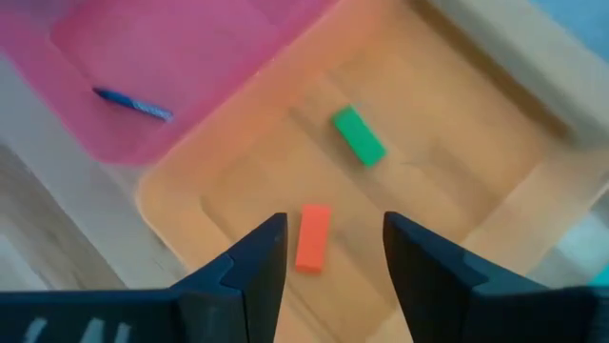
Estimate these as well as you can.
> Which of the green eraser located at column 360, row 135 and the orange bin located at column 447, row 181 is the more distant one from the gripper's fingertips?
The orange bin
> Look at the pink-red eraser located at column 312, row 237: is the orange bin located at column 447, row 181 to its left or its right in the photo?
Right
> Would the fingertips end up beyond the pink-red eraser located at column 312, row 237 if the gripper moved forward exactly 0.2 m? (yes/no)
Yes
